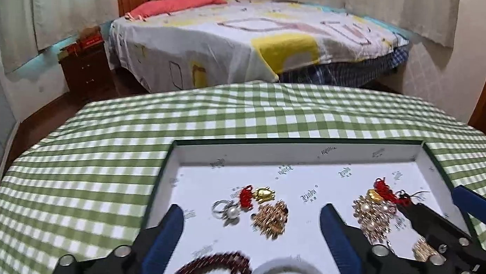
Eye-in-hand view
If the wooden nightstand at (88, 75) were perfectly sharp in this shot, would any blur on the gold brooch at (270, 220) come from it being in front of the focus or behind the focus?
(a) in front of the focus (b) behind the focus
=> a
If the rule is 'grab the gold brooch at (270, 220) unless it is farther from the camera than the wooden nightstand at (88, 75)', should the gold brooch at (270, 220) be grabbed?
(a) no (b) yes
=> b
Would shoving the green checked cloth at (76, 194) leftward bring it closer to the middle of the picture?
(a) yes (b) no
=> b
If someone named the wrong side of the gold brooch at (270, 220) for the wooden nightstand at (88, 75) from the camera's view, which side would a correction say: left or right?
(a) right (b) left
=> b
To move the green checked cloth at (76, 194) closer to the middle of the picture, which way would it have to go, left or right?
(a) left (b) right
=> b
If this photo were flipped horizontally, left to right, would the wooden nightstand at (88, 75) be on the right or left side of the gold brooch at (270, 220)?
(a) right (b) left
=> a
